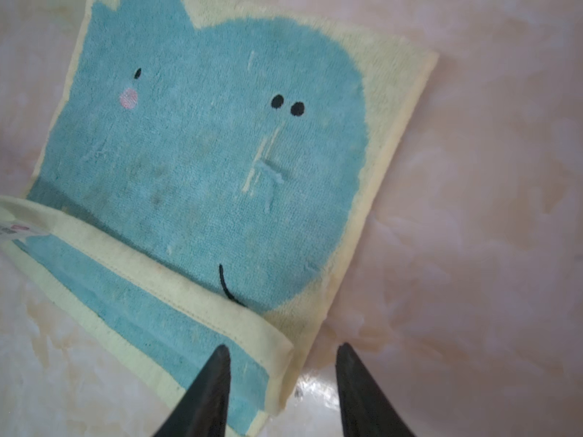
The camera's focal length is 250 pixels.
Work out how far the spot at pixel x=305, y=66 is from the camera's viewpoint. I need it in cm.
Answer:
13.8 cm
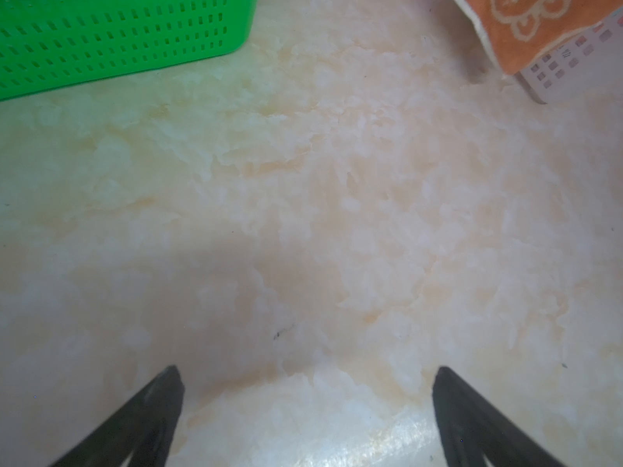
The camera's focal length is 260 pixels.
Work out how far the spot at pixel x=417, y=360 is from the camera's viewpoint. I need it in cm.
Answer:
19.5 cm
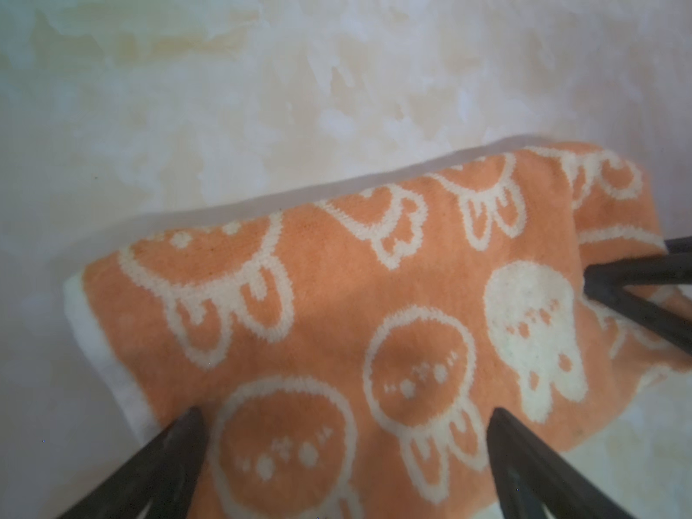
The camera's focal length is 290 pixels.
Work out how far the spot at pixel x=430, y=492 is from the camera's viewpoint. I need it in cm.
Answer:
11.0 cm
